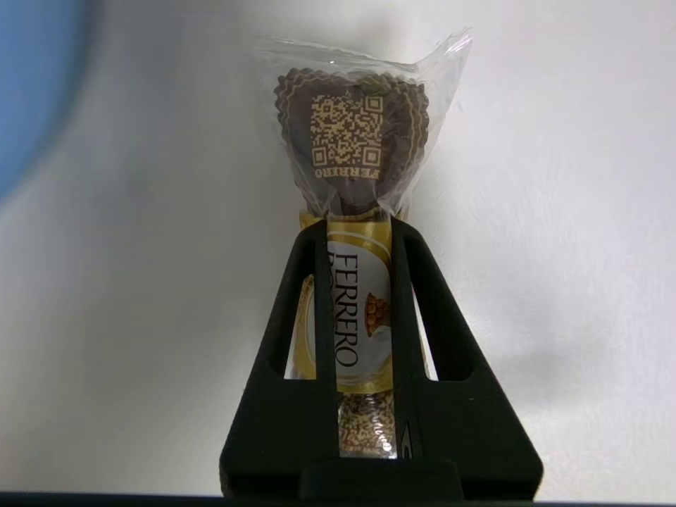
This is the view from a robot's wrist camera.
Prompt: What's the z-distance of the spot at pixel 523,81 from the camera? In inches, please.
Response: 6.5 in

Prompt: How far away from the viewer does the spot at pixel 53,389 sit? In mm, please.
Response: 171 mm

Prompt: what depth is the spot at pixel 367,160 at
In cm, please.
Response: 11.5 cm

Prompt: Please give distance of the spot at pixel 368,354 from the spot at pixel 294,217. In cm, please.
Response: 6.7 cm

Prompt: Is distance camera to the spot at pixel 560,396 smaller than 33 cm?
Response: yes

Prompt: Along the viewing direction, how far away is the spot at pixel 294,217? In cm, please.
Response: 16.7 cm

